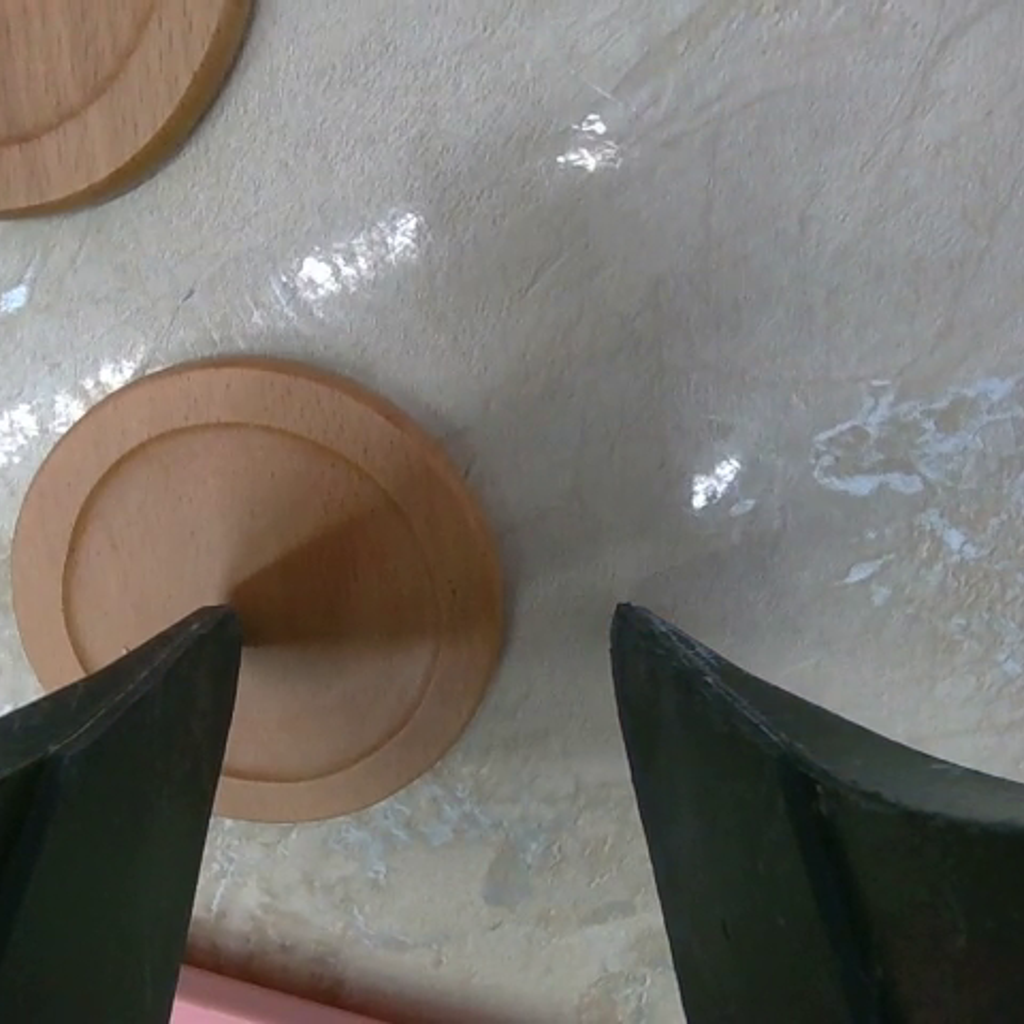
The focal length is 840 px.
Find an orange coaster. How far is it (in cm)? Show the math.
Position in the image: (254, 485)
Edge pixels: (66, 435), (465, 725)
Apparent size = sqrt((465 - 66)^2 + (725 - 435)^2) = 493 px
Real size: about 8.8 cm
Distance = focal length * real size / apparent size = 840 * 8.8 / 493 = 15.0 cm
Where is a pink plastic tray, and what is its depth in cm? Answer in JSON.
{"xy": [227, 993], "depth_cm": 18.0}
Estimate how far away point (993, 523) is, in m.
0.142
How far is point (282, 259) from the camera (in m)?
0.139
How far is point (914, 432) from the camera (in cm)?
13.9
